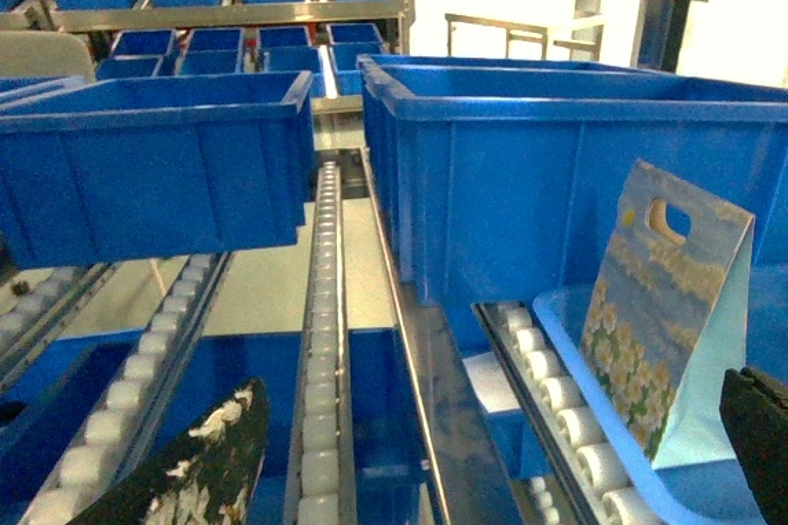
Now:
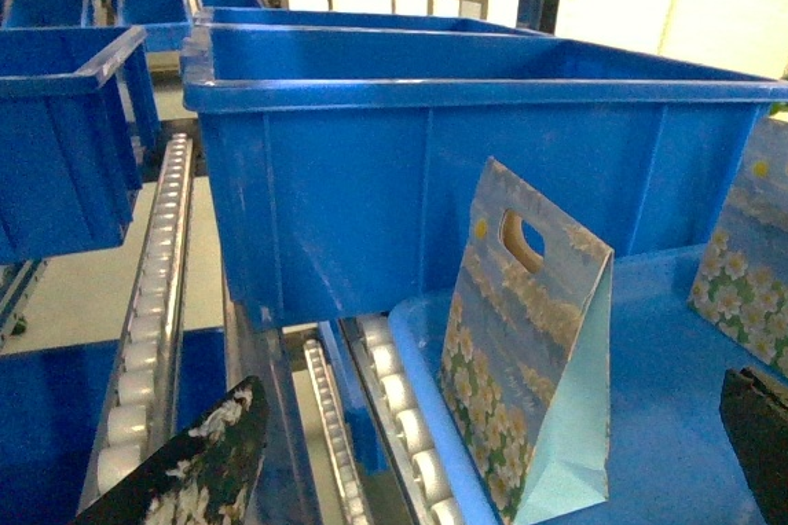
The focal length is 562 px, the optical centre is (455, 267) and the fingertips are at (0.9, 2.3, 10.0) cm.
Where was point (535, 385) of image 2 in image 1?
[679, 337]
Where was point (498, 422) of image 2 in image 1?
[640, 378]
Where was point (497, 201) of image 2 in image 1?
[644, 193]
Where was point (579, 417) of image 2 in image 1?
[717, 368]
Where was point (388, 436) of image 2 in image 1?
[534, 398]
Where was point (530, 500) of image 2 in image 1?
[668, 445]
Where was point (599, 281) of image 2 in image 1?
[741, 243]
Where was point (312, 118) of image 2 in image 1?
[486, 128]
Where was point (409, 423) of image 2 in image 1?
[553, 388]
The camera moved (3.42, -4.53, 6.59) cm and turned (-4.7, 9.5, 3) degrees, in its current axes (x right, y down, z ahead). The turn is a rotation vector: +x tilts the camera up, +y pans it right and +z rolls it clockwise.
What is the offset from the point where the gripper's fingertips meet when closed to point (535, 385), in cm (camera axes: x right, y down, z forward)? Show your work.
In image 1: (679, 337)
Lens distortion: small
With the camera's turn undone = (679, 337) rotated by (4.7, -9.5, -3) degrees = (578, 279)
Parallax in y = 279 − 385 = -106 px
Pixels from centre = 279 − 267 = 12 px
Depth = (focal length × move down − pixels from centre × move ahead) ÷ parallax = (562 × (-4.53) − 12 × 6.59) ÷ (-106) = (-2545.86 − 79.08) ÷ (-106) = -2624.94 ÷ (-106) = 24.8 cm
Right of the camera = (x − centre x) × depth ÷ focal length = (535 − 455) × 24.8 ÷ 562 = 3.5 cm
Down from the camera = (y − centre y) × depth ÷ focal length = (385 − 267) × 24.8 ÷ 562 = 5.2 cm
Offset = (right, down, depth) − fingertips = (3.5, 5.2, 24.8) − (0.9, 2.3, 10.0) = (2.6, 2.9, 14.8) cm
Is that point where the fingertips would close? no
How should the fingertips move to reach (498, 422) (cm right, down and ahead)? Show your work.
In image 1: (640, 378)
Lens distortion: small
With the camera's turn undone = (640, 378) rotated by (4.7, -9.5, -3) degrees = (544, 320)
Parallax in y = 320 − 422 = -102 px
Pixels from centre = 320 − 267 = 53 px
Depth = (focal length × move down − pixels from centre × move ahead) ÷ parallax = (562 × (-4.53) − 53 × 6.59) ÷ (-102) = (-2545.86 − 349.27) ÷ (-102) = -2895.13 ÷ (-102) = 28.4 cm
Right of the camera = (x − centre x) × depth ÷ focal length = (498 − 455) × 28.4 ÷ 562 = 2.2 cm
Down from the camera = (y − centre y) × depth ÷ focal length = (422 − 267) × 28.4 ÷ 562 = 7.8 cm
Offset = (right, down, depth) − fingertips = (2.2, 7.8, 28.4) − (0.9, 2.3, 10.0) = (1.3, 5.5, 18.4) cm
Is that point where the fingertips would close? no
